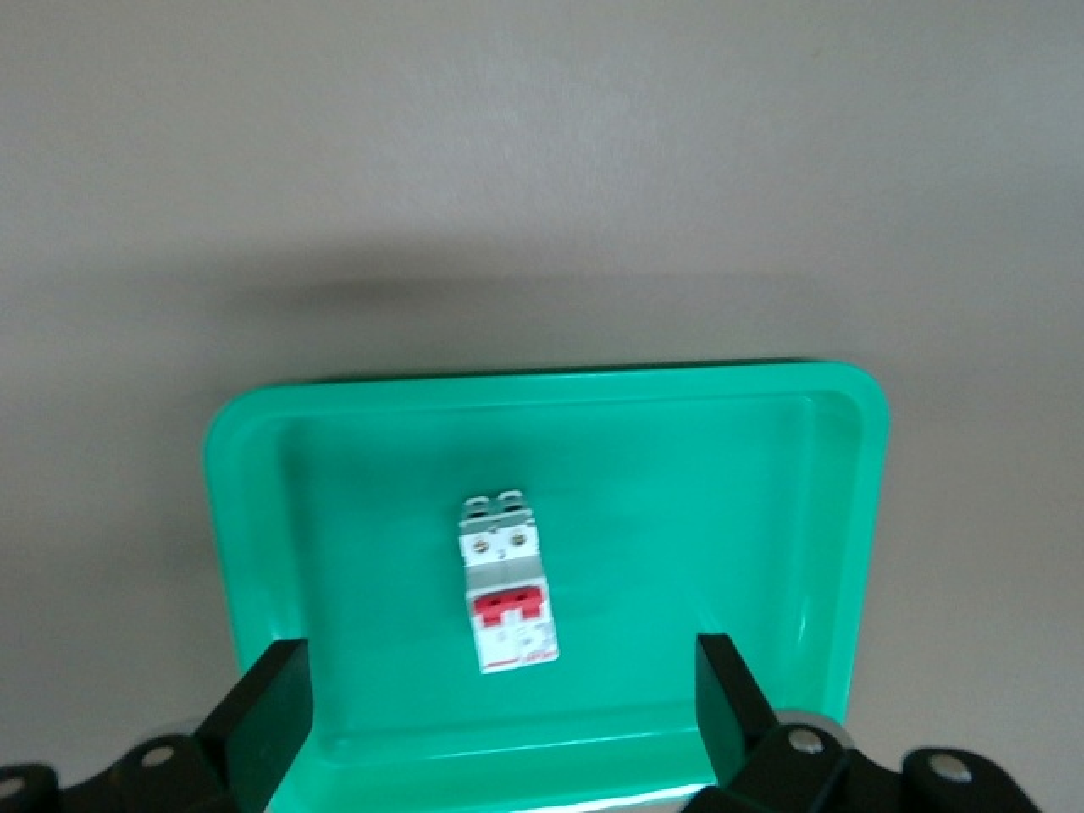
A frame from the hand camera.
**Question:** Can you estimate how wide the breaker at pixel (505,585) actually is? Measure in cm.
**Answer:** 3.5 cm

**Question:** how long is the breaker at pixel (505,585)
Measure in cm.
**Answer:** 8.2 cm

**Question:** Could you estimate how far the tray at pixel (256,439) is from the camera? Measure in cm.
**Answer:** 30.3 cm

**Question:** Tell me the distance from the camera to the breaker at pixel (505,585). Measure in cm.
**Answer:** 28.9 cm

